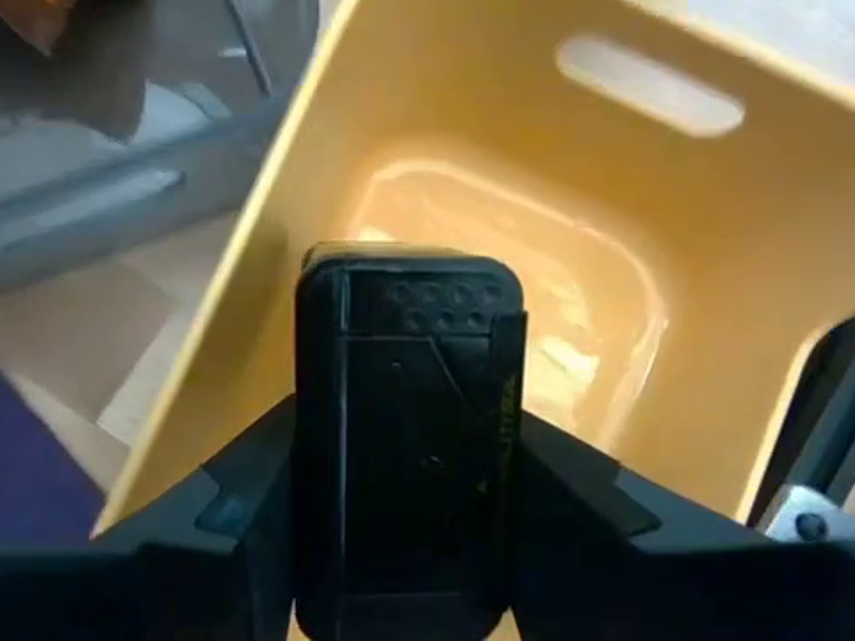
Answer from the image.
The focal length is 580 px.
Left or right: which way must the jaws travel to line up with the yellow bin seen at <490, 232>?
right
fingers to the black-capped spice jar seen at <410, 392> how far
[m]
0.030 m
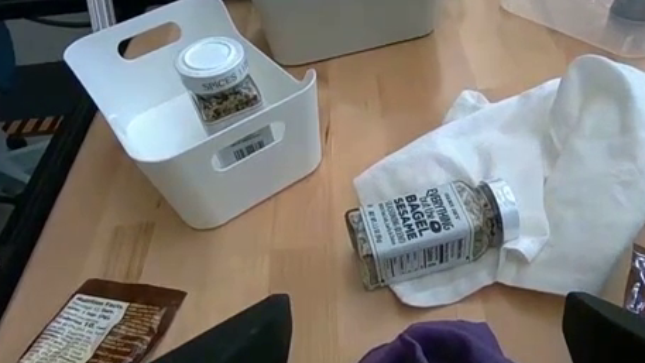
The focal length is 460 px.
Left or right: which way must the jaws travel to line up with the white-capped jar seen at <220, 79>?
left
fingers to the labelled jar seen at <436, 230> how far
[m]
0.176 m
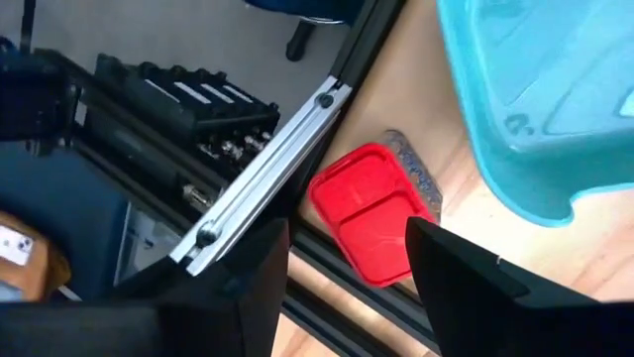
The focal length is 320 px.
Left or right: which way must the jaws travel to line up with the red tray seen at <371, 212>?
right
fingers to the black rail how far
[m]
0.156 m
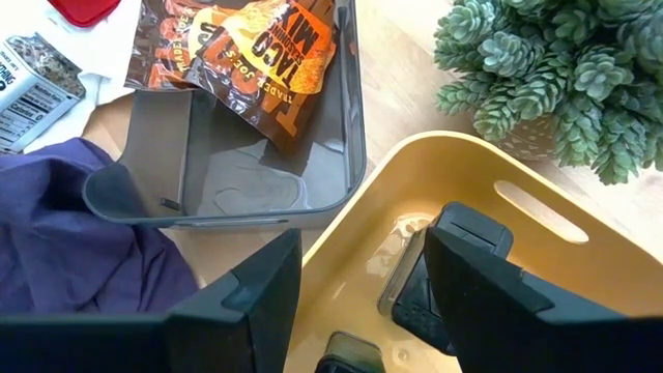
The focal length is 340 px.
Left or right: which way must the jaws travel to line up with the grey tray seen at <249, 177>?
left
